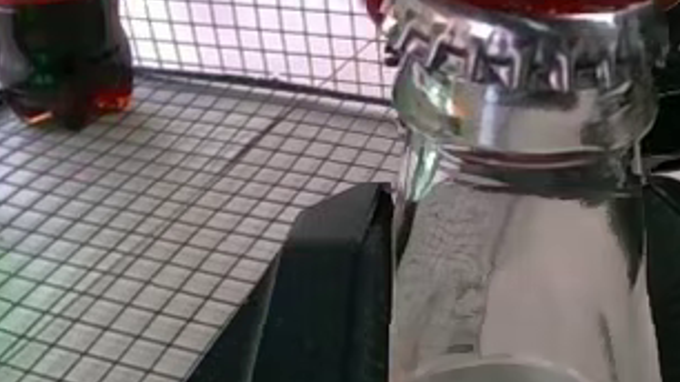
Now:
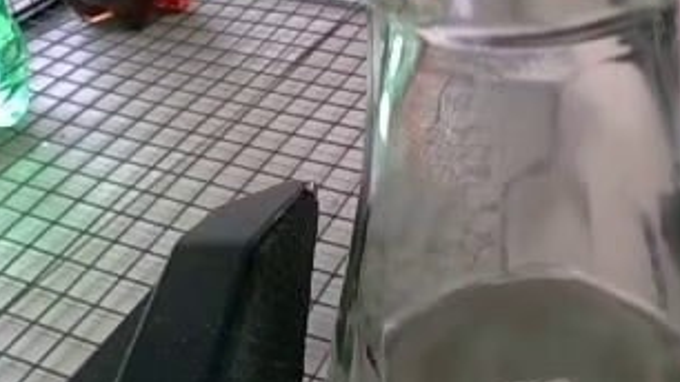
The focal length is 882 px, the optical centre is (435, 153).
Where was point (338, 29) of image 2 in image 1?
[275, 126]
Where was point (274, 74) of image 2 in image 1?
[212, 172]
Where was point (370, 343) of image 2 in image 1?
moved
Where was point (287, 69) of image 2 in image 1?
[226, 167]
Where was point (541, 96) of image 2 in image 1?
moved
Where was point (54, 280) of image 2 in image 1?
out of view
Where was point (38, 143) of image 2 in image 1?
out of view
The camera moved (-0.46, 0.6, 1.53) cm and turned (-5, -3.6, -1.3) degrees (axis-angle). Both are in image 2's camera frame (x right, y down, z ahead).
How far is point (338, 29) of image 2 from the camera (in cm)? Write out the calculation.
Match in image 1: (275, 126)
Lens distortion: small
Without the rotation = (275, 126) rotated by (5, 3.6, 1.3) degrees = (332, 46)
Disparity in y = 46 - 29 = 17 px
Pixels from centre = 46 - 153 = -107 px
Depth = (focal length * move down - pixels from centre * move ahead) / disparity = (882 * 0.6 - (-107) * 1.53) / 17 = (529.2 - (-163.71)) / 17 = 692.91 / 17 = 40.8 cm
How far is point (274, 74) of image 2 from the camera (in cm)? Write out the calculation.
Match in image 1: (212, 172)
Lens distortion: small
Without the rotation = (212, 172) rotated by (5, 3.6, 1.3) degrees = (270, 91)
Disparity in y = 91 - 74 = 17 px
Pixels from centre = 91 - 153 = -62 px
Depth = (focal length * move down - pixels from centre * move ahead) / disparity = (882 * 0.6 - (-62) * 1.53) / 17 = (529.2 - (-94.86)) / 17 = 624.06 / 17 = 36.7 cm
